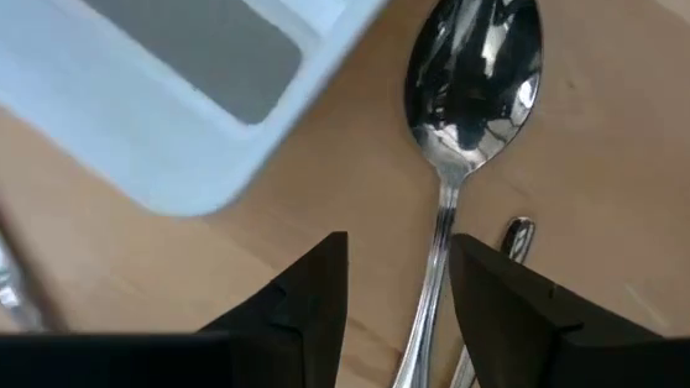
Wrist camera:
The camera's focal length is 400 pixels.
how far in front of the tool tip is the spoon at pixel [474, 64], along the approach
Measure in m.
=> 0.032
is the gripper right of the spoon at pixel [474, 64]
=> nope
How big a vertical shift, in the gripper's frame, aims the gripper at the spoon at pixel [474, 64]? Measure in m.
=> up 0.046
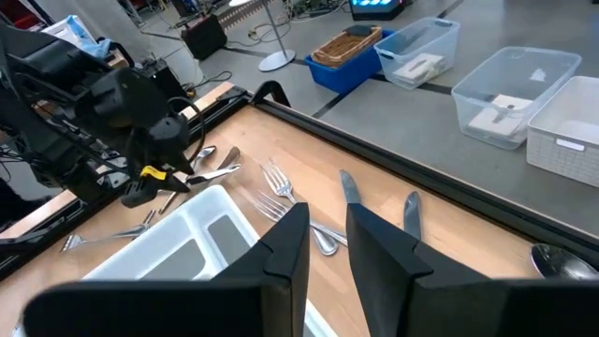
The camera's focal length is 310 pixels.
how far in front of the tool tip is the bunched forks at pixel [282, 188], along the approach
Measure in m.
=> 0.325
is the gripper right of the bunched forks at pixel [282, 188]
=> yep
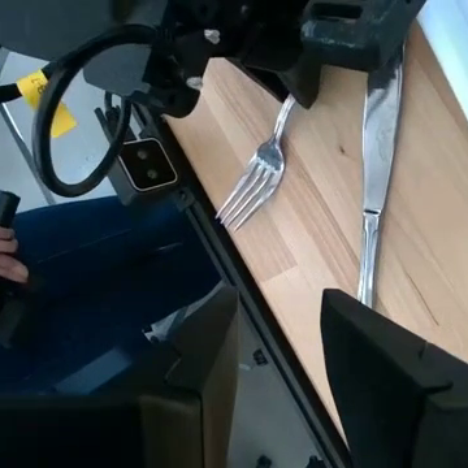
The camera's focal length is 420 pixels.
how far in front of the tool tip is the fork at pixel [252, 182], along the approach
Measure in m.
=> 0.218
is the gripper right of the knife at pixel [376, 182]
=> nope
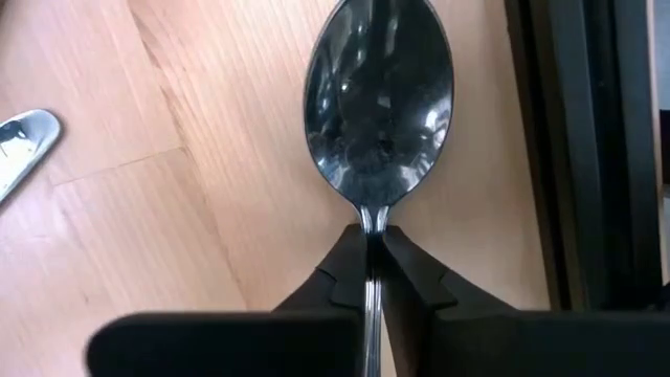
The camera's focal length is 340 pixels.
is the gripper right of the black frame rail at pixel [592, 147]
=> nope
